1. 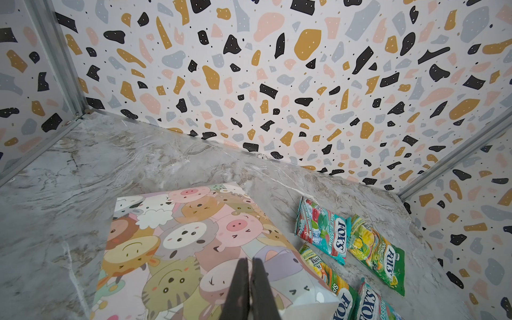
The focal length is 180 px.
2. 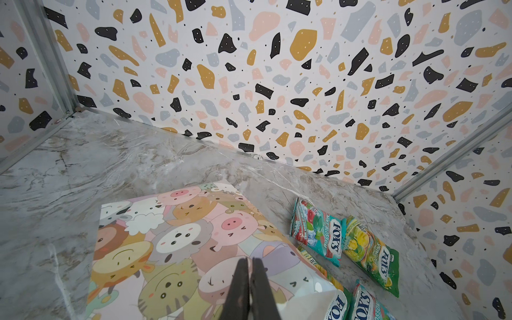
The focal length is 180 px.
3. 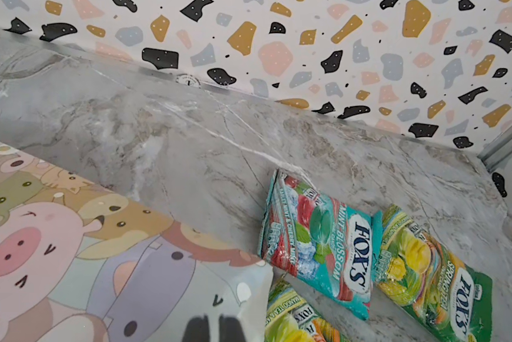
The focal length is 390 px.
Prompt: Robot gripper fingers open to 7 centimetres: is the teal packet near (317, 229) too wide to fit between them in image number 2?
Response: Yes.

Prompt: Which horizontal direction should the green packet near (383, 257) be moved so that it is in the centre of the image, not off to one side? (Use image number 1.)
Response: Left.

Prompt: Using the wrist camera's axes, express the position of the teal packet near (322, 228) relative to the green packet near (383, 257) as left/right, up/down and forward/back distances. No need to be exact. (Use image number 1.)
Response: 16 centimetres left, 7 centimetres up and 1 centimetre back.

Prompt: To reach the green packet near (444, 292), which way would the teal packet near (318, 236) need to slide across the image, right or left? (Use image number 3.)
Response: Right.

